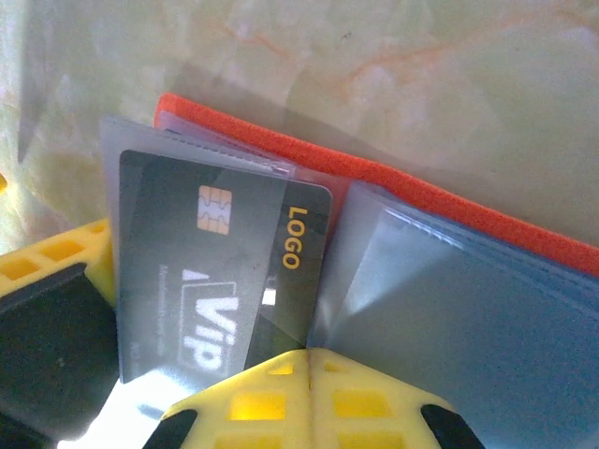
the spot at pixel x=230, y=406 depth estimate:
6.8 centimetres
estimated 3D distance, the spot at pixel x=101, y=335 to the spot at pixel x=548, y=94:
12.8 centimetres
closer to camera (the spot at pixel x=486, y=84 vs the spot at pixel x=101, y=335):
the spot at pixel x=486, y=84
